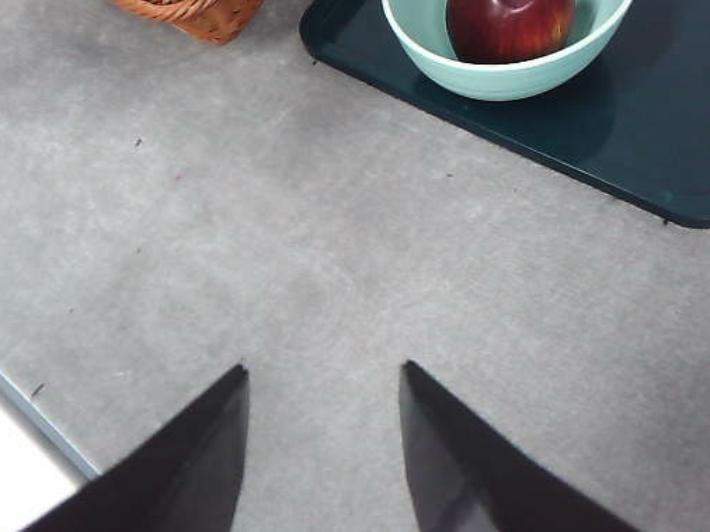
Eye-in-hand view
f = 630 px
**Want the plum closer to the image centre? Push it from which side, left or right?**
Right.

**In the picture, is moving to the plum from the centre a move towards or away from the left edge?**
Away from.

